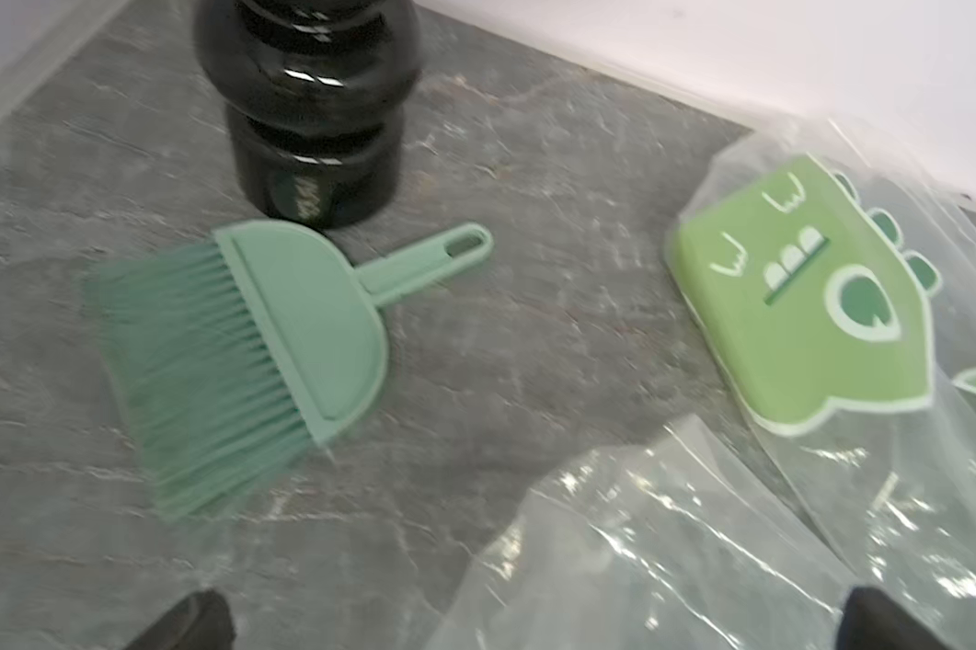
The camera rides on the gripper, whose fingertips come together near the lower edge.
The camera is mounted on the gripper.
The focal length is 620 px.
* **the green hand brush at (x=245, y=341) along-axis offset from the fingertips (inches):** 7.4
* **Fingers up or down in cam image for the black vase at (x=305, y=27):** up
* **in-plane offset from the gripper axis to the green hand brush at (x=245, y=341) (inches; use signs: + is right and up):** (-5.1, -2.8)
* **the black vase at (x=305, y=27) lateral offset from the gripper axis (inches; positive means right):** -3.5
